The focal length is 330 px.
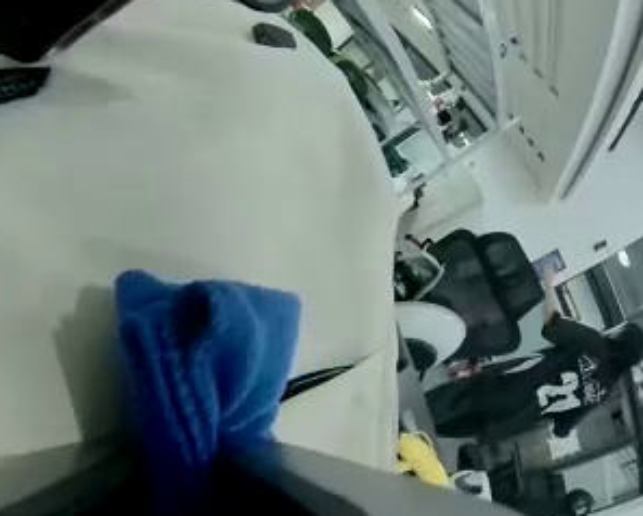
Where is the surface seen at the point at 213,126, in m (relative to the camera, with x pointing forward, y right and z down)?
(0.123, -0.040, -0.054)

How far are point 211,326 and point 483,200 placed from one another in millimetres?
5806

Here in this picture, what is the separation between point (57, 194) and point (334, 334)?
13.0 cm

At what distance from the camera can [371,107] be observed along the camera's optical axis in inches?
67.36

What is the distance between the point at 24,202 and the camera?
67 mm

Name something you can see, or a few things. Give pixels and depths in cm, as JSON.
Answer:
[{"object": "cloth", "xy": [200, 367], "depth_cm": 8.1}]

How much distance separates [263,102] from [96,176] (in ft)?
0.287

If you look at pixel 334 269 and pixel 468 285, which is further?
pixel 468 285

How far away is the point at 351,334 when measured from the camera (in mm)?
166

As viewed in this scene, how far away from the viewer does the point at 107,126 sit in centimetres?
9.1

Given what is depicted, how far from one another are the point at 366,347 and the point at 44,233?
0.155m

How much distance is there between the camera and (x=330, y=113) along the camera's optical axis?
179 mm

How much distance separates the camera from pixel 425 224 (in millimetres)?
5493

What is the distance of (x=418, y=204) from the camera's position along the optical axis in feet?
18.169

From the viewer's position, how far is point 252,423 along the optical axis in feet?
0.311

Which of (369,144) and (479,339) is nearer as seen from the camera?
(369,144)

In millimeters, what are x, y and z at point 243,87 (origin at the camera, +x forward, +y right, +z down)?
(138, -31, -78)

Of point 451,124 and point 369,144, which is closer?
point 369,144
